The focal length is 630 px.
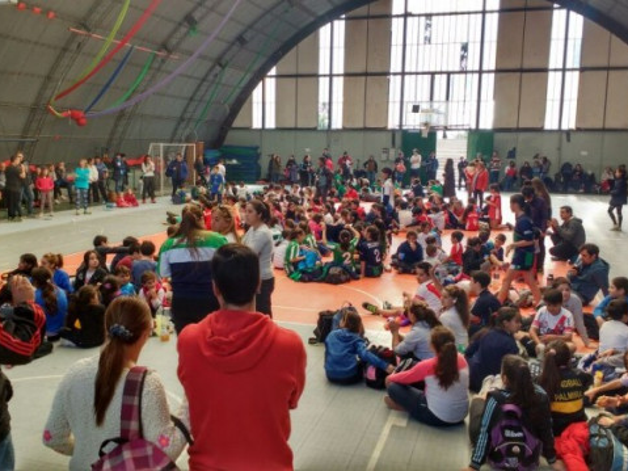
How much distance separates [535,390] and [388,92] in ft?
98.2

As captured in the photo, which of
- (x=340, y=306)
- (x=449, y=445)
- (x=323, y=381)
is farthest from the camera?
(x=340, y=306)

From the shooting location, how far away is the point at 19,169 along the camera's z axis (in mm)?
17441

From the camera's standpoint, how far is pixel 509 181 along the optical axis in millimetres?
30351

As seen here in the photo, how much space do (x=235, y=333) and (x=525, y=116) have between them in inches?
1243

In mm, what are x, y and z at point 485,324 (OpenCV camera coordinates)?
(2015, 1046, 7402)

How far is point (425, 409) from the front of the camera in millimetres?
5429

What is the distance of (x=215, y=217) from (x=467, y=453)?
3013 mm

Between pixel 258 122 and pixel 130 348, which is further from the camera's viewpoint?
pixel 258 122

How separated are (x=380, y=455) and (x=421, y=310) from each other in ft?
5.43

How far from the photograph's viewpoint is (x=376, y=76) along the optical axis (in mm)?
32931

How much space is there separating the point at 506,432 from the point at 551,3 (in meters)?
30.3

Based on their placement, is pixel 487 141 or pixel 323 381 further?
pixel 487 141

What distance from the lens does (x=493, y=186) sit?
17130 mm

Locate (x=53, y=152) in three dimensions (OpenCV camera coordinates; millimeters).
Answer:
(-9583, -3033, 23056)

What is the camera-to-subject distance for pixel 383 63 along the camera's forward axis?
1290 inches

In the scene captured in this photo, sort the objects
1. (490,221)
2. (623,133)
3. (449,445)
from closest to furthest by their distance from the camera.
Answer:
(449,445) < (490,221) < (623,133)

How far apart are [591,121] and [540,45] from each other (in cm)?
444

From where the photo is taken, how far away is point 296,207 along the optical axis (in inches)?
610

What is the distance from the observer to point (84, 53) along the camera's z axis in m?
21.2

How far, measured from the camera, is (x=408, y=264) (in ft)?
39.4

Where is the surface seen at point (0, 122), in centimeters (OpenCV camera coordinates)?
(-1005, -362, 2013)

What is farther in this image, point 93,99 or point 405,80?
point 405,80
